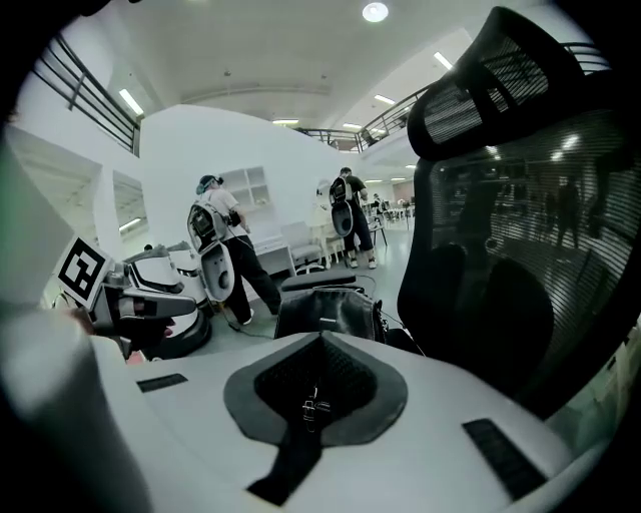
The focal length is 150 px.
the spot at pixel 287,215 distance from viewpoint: 95in
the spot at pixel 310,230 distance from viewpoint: 106in
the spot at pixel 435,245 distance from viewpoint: 12in
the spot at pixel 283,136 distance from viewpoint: 85in
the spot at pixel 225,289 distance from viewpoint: 44in
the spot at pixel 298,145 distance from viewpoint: 91in
